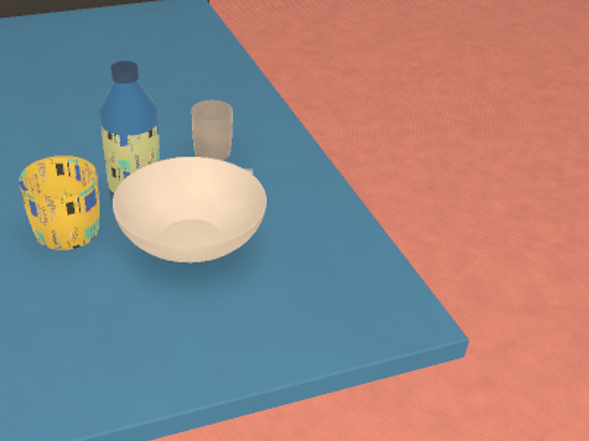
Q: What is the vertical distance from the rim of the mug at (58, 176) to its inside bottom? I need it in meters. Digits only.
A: 0.069
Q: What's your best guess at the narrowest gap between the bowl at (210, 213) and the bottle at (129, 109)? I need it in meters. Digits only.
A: 0.005
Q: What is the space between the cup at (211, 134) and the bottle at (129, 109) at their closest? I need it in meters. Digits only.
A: 0.073
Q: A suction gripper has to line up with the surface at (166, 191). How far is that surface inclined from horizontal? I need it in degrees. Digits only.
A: 47
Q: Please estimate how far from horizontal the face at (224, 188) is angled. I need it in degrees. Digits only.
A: 52
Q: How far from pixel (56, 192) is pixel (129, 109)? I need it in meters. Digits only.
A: 0.139
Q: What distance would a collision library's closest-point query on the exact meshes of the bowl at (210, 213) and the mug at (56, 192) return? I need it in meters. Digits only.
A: 0.021
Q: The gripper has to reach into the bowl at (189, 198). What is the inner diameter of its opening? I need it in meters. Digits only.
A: 0.168
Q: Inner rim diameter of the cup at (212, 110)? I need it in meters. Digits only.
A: 0.049
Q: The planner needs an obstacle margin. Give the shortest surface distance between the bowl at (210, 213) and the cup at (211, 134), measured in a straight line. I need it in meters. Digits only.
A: 0.081
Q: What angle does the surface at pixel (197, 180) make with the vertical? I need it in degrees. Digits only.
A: 37
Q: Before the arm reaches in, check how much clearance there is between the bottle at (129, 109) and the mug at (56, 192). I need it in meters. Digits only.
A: 0.032
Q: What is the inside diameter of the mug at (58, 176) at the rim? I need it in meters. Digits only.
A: 0.077
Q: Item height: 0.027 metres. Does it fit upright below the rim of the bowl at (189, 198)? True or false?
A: True
